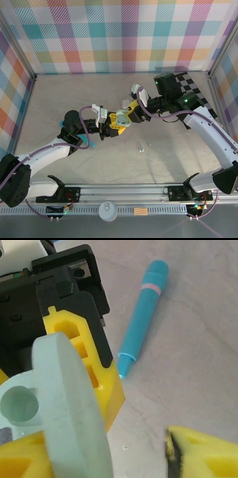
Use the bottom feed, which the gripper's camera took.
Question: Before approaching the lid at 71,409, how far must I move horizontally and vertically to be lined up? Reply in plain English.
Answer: Move 0.5 in left and 1.0 in up.

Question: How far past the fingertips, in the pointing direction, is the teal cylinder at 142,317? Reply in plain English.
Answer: Roughly 14.2 in ahead of the tips.

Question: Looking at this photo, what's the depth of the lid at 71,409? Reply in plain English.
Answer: The depth is 2.8 in.

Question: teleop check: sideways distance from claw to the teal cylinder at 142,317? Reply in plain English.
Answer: 1.9 in right or so.

